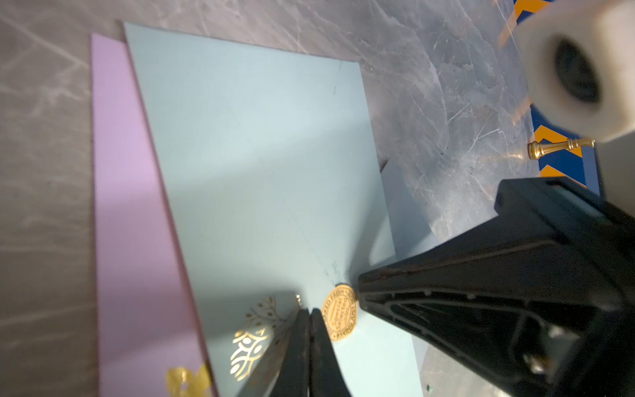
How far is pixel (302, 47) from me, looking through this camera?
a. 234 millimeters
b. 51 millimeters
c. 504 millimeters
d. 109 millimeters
d. 109 millimeters
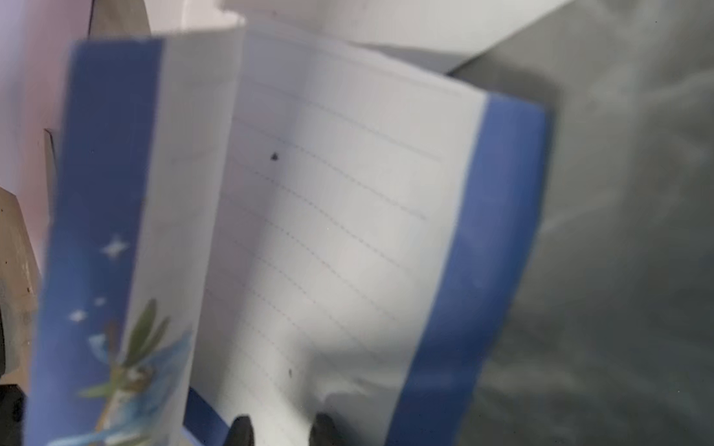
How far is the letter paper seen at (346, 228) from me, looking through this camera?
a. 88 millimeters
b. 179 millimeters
a. 88 millimeters
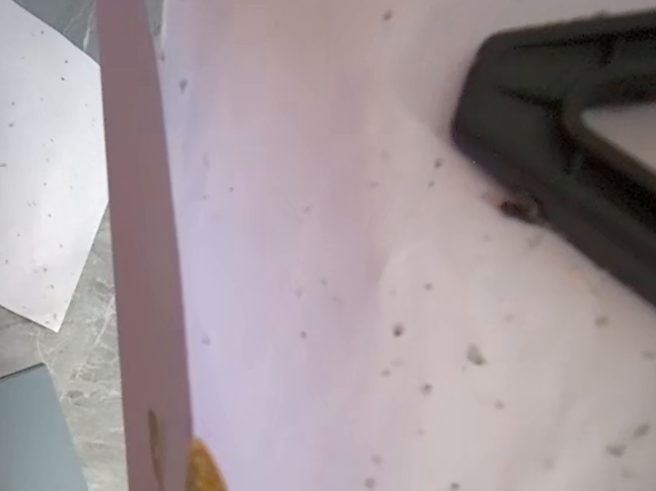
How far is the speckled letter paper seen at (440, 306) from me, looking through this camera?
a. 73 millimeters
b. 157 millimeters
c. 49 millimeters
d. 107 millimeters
d. 107 millimeters
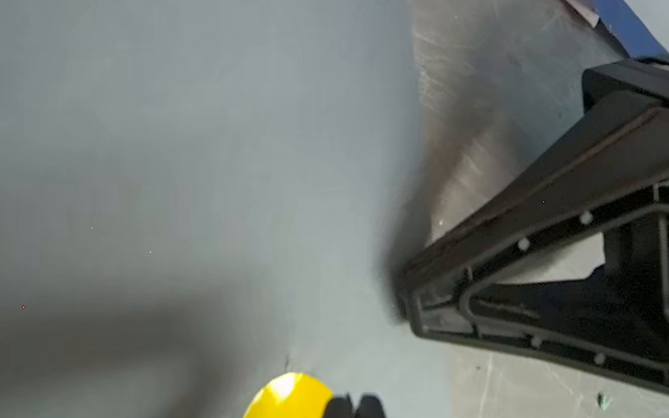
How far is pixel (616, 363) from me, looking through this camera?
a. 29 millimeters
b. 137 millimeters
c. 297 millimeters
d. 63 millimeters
b. 137 millimeters
